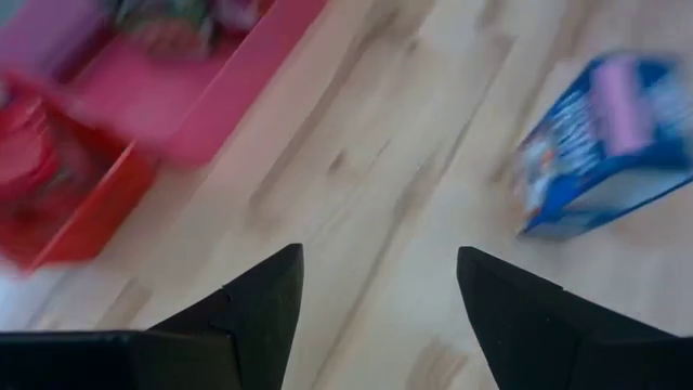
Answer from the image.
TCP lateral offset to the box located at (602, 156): Right: 118 mm
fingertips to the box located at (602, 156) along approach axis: 78 mm
